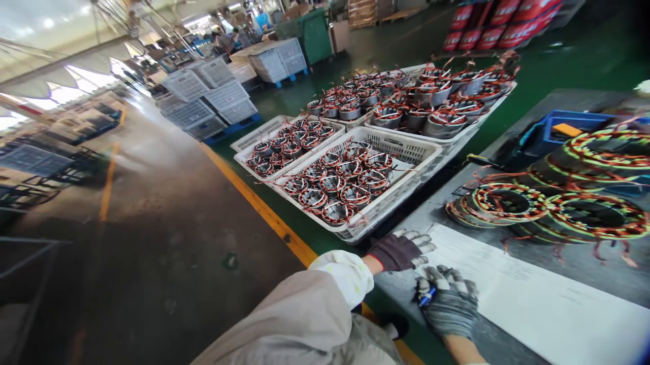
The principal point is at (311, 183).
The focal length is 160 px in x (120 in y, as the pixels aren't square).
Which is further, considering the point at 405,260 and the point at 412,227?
the point at 412,227

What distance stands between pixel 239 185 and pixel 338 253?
1625mm

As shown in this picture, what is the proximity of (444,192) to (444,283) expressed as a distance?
36.5cm

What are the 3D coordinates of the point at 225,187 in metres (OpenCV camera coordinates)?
(-1.047, 0.071, 1.962)

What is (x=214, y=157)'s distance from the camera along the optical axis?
2.223 m

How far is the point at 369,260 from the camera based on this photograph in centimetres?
43.7

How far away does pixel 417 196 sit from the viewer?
3.901 ft

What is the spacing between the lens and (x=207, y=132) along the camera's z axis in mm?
2424

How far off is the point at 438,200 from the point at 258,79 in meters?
4.416

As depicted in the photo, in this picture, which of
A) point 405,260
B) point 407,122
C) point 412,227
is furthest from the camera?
point 407,122

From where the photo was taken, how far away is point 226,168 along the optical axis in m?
1.978

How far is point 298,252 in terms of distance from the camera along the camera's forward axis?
120.6cm

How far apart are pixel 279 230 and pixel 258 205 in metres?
0.420

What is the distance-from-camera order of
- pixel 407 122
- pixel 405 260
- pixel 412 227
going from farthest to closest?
pixel 407 122 → pixel 412 227 → pixel 405 260

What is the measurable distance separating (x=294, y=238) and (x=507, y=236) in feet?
3.755

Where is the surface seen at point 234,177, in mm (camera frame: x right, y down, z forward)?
(-884, -71, 1850)

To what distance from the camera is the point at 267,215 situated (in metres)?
1.478

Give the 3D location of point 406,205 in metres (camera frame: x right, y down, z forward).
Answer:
(0.679, 0.217, 1.152)

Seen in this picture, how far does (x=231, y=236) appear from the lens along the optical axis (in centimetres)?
143.7

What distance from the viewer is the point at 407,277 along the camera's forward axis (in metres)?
0.436

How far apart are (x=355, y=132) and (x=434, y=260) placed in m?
0.760

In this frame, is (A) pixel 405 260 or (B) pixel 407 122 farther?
(B) pixel 407 122
